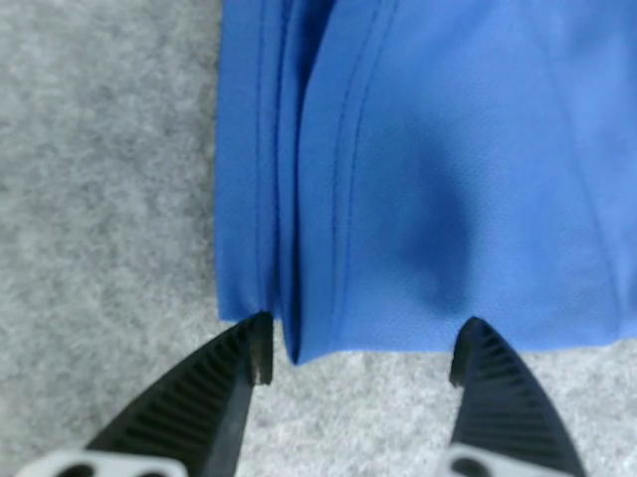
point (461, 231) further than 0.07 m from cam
Yep.
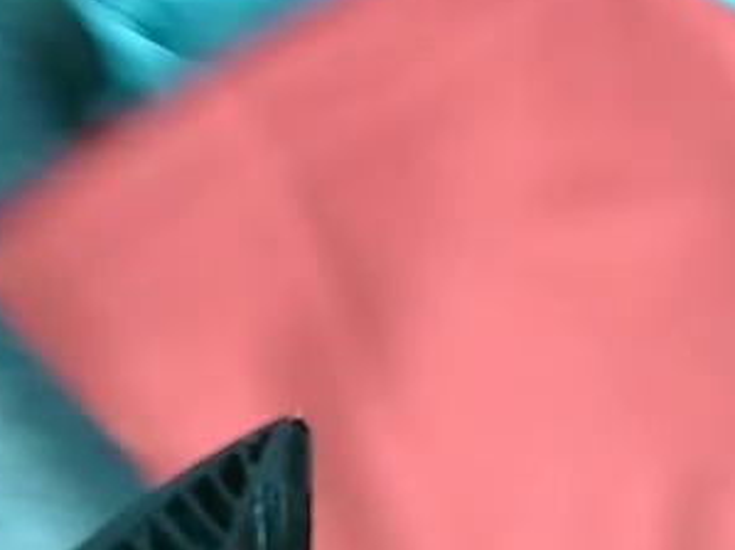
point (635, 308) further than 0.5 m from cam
Nope.
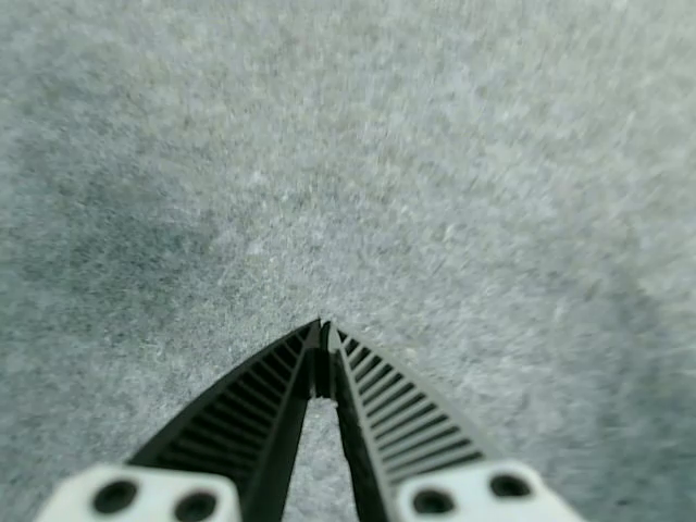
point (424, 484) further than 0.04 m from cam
Yep.
